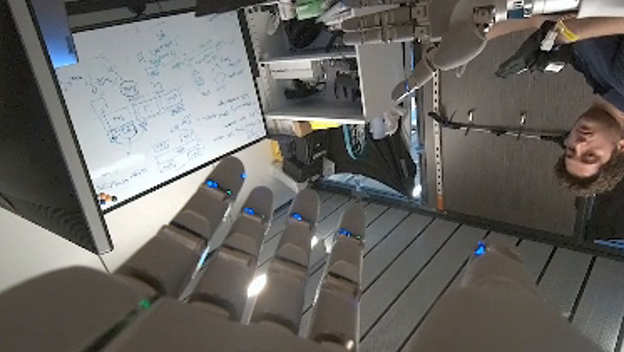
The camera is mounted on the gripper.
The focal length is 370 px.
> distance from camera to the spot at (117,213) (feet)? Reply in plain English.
The spot at (117,213) has a depth from the camera of 7.2 feet.
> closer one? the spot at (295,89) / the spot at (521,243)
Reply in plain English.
Comparing how far the spot at (295,89) and the spot at (521,243) are from the camera, the nearer is the spot at (521,243).
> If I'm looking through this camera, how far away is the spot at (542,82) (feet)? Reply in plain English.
The distance between the lens and the spot at (542,82) is 6.0 feet.
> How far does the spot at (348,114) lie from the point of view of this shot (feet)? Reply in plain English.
The depth of the spot at (348,114) is 7.3 feet.
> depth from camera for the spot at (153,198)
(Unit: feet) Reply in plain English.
The distance between the camera and the spot at (153,198) comes out to 7.6 feet.
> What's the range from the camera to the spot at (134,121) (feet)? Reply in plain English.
The range from the camera to the spot at (134,121) is 6.9 feet.
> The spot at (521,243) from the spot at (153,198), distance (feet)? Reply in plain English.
As the crow flies, the spot at (521,243) to the spot at (153,198) is 7.5 feet.
